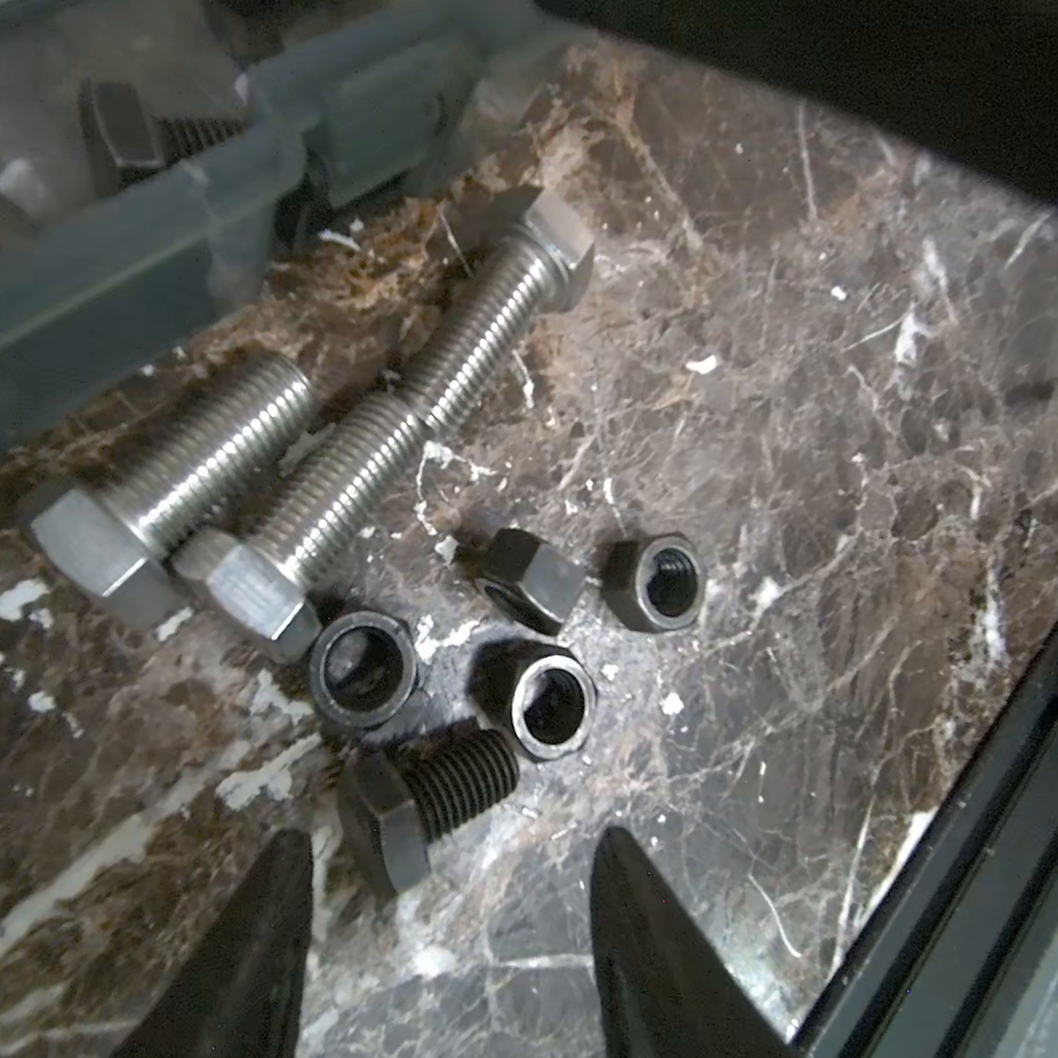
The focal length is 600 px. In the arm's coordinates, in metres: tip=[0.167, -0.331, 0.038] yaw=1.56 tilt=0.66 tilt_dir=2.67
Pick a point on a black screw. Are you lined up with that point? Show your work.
Black screw: pixel (406, 806)
Going straight down, the gripper lands at: (428, 847)
Gap right in the picture ≈ -0.004 m
Gap up in the picture ≈ 0.007 m
Picture right, in the arm's axes = (cos(yaw), sin(yaw)) = (cos(1.56), sin(1.56)) = (0.011, 1.000)
Picture up, in the arm's axes = (-sin(yaw), cos(yaw)) = (-1.000, 0.011)
Move = gap right × picture right + gap up × picture up = -0.004 × (0.011, 1.000) + 0.007 × (-1.000, 0.011) = (-0.007, -0.004) m
Goal = tip + move = (0.167, -0.331) + (-0.007, -0.004) = (0.160, -0.335) m
Length of the move = √((-0.007)² + (-0.004)²) = 0.008 m
Lined up (within 0.02 m)? 0.008 < 0.02, so yes
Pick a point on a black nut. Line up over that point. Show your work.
Black nut: pixel (653, 570)
Going straight down, the gripper lands at: (428, 847)
Gap right in the picture ≈ 0.061 m
Gap up in the picture ≈ 0.046 m
Picture right, in the arm's axes = (cos(yaw), sin(yaw)) = (cos(1.56), sin(1.56)) = (0.011, 1.000)
Picture up, in the arm's axes = (-sin(yaw), cos(yaw)) = (-1.000, 0.011)
Move = gap right × picture right + gap up × picture up = 0.061 × (0.011, 1.000) + 0.046 × (-1.000, 0.011) = (-0.045, 0.062) m
Goal = tip + move = (0.167, -0.331) + (-0.045, 0.062) = (0.122, -0.269) m
Length of the move = √((-0.045)² + 0.062²) = 0.077 m
Lined up already (within 0.02 m)? 0.077 ≥ 0.02, so no
